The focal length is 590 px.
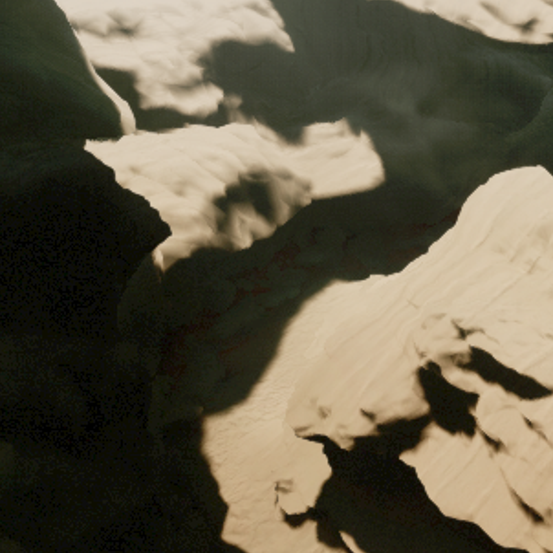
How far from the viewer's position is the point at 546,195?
20.7m

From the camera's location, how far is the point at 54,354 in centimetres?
1479

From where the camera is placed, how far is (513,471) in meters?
14.3

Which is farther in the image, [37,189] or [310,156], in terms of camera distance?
[310,156]

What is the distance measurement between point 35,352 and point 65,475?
333cm

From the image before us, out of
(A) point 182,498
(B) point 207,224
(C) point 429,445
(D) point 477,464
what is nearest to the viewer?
(D) point 477,464

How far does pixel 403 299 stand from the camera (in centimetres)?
2048

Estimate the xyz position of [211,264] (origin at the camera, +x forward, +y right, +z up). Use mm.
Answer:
(27440, -2716, 454)

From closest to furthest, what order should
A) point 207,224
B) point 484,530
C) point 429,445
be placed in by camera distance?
point 484,530 → point 429,445 → point 207,224

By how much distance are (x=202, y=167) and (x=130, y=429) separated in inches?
697

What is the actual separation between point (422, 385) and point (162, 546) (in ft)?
27.7

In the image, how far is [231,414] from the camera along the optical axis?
78.0 feet

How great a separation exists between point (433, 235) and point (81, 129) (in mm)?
22299

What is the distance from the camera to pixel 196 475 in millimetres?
20918

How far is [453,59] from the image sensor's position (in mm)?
34904

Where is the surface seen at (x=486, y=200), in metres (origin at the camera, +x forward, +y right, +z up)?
(21.81, 8.15, 2.91)

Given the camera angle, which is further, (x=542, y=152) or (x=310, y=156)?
(x=542, y=152)

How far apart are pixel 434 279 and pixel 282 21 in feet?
89.6

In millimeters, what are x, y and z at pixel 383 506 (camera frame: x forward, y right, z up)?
(17402, 3361, -7132)

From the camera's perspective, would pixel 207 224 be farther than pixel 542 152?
No

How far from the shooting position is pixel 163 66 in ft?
114

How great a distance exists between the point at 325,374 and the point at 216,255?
10286 mm

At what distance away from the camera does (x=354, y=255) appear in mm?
34278
